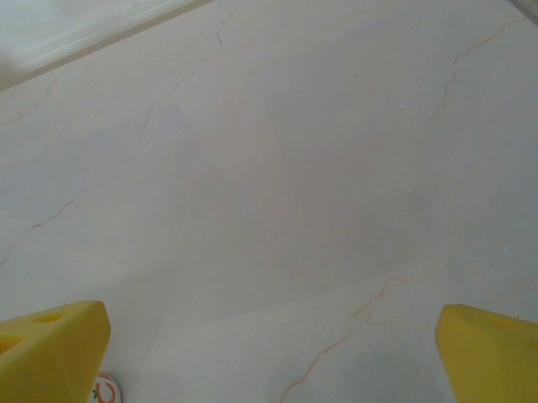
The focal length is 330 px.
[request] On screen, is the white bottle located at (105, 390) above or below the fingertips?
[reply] Below
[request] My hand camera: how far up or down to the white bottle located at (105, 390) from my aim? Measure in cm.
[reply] Down: 12.5 cm
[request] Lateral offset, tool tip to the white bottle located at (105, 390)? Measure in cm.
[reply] Left: 10.3 cm
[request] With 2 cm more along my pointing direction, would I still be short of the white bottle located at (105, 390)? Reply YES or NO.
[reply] YES
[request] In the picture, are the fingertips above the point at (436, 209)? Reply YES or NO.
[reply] NO
